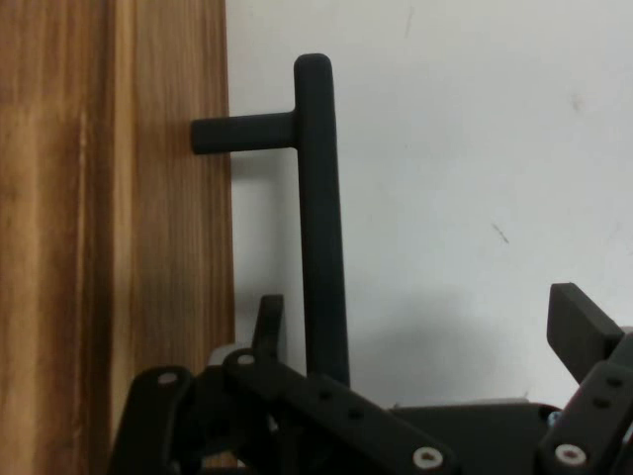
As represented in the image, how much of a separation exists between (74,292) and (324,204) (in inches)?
3.56

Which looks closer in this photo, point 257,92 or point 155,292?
point 155,292

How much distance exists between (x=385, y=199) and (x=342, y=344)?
0.098m

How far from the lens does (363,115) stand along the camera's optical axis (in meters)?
0.291

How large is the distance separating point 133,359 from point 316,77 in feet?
0.394

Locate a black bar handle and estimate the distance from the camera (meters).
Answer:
(320, 229), 0.210 meters

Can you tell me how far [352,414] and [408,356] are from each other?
0.166 metres

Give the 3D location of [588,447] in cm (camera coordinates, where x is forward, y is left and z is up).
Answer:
(9.3, -4.2, -3.2)

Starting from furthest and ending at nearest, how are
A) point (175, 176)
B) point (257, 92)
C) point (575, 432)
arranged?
point (257, 92)
point (175, 176)
point (575, 432)

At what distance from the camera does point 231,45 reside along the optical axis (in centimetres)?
30.6

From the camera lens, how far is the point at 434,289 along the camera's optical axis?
272mm

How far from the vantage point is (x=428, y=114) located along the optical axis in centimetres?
28.6

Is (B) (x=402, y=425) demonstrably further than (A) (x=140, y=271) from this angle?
No

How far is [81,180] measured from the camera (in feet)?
0.525

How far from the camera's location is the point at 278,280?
0.282 m

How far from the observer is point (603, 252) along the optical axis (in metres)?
0.264

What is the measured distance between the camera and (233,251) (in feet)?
0.941

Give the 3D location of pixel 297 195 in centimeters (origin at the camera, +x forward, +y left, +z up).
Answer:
(28.9, 1.0, 2.0)
